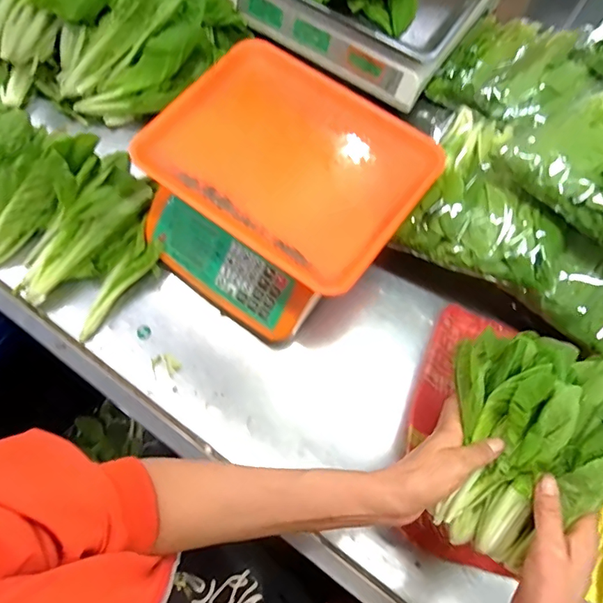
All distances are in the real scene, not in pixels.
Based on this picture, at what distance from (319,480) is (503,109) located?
1.664 ft

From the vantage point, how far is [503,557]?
407 millimetres

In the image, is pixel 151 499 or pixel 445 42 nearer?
pixel 151 499

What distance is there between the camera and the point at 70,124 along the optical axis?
2.261 ft

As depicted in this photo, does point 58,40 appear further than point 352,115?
Yes

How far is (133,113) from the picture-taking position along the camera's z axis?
0.675 meters

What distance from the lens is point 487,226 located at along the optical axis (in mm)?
513

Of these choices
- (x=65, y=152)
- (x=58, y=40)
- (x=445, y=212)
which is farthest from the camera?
(x=58, y=40)

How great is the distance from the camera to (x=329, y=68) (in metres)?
0.686

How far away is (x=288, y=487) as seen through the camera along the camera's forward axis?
0.378m

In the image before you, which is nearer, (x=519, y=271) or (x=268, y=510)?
(x=268, y=510)

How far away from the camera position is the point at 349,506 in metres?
0.371

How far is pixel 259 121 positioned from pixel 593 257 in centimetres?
40.0

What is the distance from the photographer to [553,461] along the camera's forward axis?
0.376 metres

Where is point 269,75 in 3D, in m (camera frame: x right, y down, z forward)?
(-0.038, -0.268, 0.562)

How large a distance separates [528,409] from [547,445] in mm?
30

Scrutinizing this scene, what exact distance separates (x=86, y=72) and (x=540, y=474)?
715 mm

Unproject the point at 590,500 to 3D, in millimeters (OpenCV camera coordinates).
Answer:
(226, 156, 370)

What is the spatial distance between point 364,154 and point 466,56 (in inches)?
10.35

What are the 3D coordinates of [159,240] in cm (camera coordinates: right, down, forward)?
(-17.5, -7.5, 58.4)

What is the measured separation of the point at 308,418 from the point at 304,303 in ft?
0.449

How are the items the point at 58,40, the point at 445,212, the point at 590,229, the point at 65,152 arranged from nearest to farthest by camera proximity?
the point at 590,229 < the point at 445,212 < the point at 65,152 < the point at 58,40

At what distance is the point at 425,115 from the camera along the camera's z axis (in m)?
0.727
